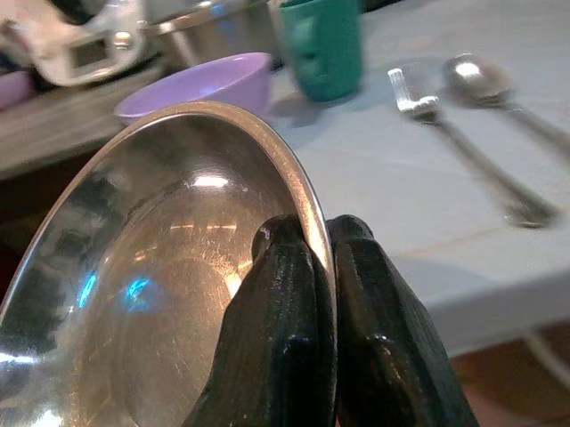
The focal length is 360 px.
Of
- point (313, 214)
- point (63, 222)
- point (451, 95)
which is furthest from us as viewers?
point (451, 95)

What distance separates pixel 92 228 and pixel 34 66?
105.3 cm

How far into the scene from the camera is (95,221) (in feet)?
0.546

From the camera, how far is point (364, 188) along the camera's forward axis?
0.722 feet

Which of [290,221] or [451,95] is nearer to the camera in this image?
[290,221]

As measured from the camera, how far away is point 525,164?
0.654ft

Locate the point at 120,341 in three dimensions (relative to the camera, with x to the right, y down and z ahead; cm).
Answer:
(-7.0, 5.7, 15.2)

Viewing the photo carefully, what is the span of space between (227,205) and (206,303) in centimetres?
3.9

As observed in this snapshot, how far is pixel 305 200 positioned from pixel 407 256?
107 mm

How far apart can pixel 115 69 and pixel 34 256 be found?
74.7 centimetres

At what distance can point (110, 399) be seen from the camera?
0.143 meters

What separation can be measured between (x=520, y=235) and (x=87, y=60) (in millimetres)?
894

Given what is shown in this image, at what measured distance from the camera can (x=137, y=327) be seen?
0.490ft

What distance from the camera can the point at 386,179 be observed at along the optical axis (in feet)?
0.727

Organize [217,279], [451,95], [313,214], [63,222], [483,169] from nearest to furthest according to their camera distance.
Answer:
[313,214] → [217,279] → [63,222] → [483,169] → [451,95]

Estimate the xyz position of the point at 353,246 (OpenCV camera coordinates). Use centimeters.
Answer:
(1.4, 0.8, 7.5)

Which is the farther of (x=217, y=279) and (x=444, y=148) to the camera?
(x=444, y=148)

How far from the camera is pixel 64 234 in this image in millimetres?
163

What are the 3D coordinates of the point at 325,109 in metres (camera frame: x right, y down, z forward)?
(0.037, -0.091, 0.331)

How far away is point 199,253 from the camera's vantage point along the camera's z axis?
14.5cm

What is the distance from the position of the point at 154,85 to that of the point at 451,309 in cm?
32.2

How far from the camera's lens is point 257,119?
0.350 feet

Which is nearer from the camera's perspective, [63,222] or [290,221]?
[290,221]
